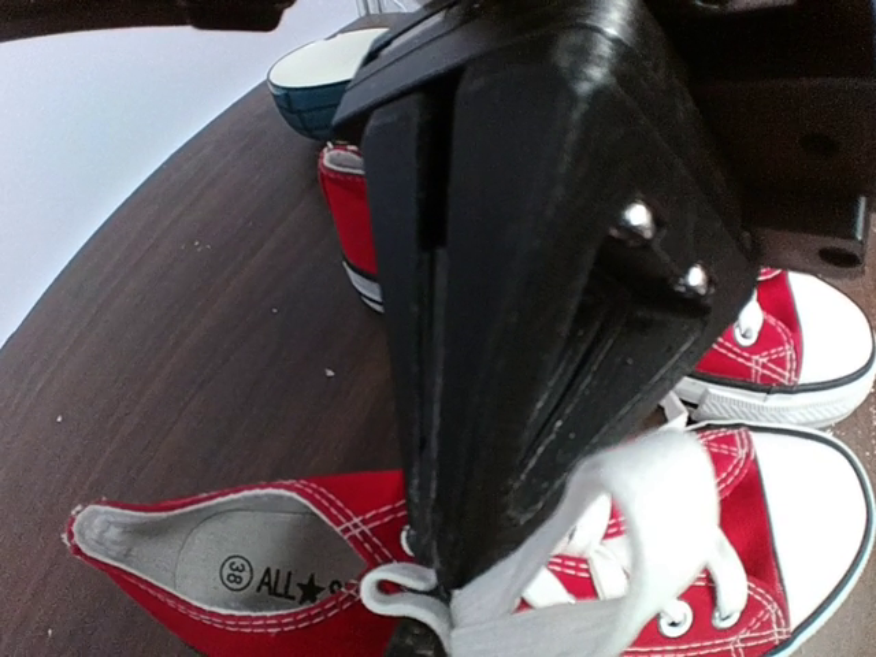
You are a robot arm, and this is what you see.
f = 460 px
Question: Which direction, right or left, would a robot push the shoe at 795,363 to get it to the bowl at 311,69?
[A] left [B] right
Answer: A

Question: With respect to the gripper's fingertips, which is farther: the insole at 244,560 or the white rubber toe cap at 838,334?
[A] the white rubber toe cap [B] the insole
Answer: A

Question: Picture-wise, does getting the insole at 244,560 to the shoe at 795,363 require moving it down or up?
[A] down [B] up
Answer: B

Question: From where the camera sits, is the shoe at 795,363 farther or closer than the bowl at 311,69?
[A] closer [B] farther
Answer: A

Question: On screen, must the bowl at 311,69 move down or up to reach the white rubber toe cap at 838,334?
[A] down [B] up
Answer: A

